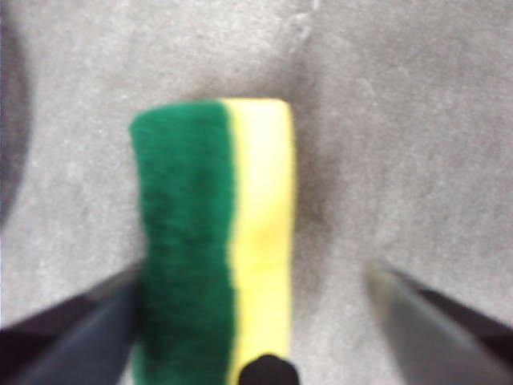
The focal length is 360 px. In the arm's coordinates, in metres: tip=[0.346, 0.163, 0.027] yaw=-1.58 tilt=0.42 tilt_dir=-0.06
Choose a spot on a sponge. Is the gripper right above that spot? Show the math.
Sponge: pixel (214, 160)
Where the gripper would land: (262, 260)
Error right in the picture ≈ -0.017 m
Error up in the picture ≈ 0.036 m
Picture right, in the arm's axes = (cos(yaw), sin(yaw)) = (cos(-1.58), sin(-1.58)) = (-0.009, -1.000)
Picture up, in the arm's axes = (-sin(yaw), cos(yaw)) = (1.000, -0.009)
Move = error right × picture right + error up × picture up = -0.017 × (-0.009, -1.000) + 0.036 × (1.000, -0.009) = (0.036, 0.017) m
Goal = tip + move = (0.346, 0.163) + (0.036, 0.017) = (0.382, 0.180) m
Distance to move = √(0.036² + 0.017²) = 0.040 m
Lined up (within 0.02 m)? 0.040 ≥ 0.02, so no
